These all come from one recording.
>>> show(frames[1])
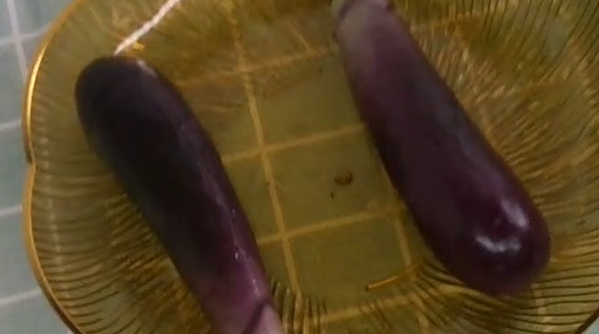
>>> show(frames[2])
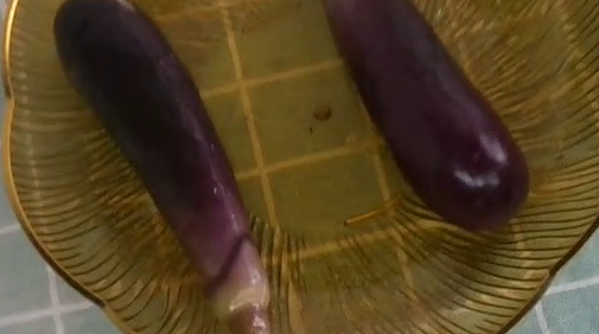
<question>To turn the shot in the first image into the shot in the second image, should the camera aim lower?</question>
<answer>yes</answer>
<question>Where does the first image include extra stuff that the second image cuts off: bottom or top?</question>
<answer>top</answer>
